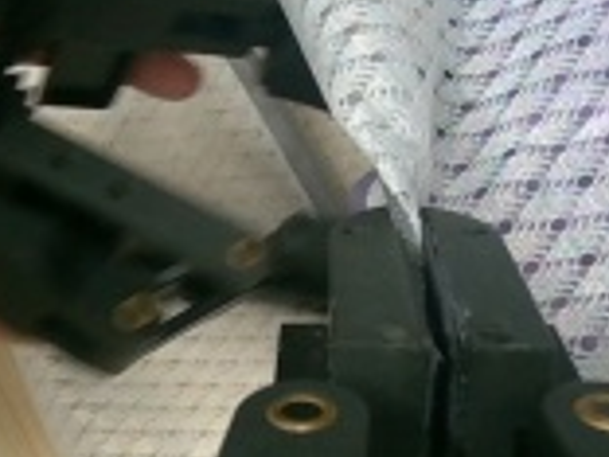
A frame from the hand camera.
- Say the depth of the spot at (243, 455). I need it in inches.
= 2.5
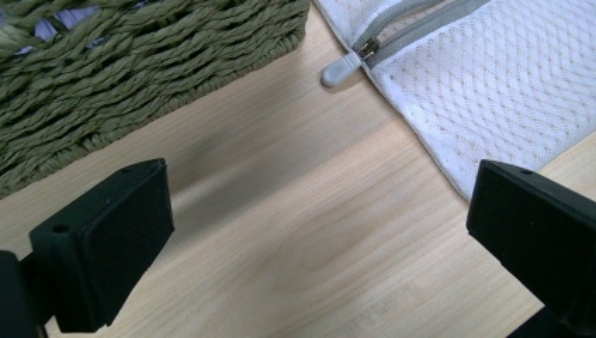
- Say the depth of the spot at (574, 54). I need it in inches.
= 6.7
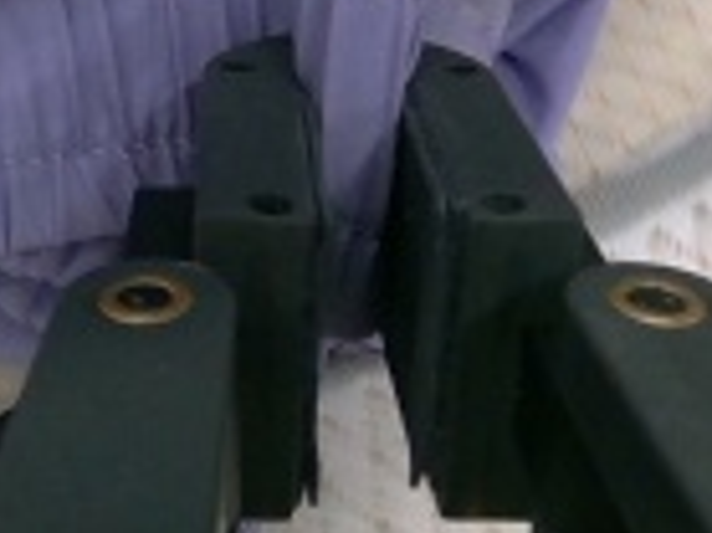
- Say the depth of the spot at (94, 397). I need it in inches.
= 2.5
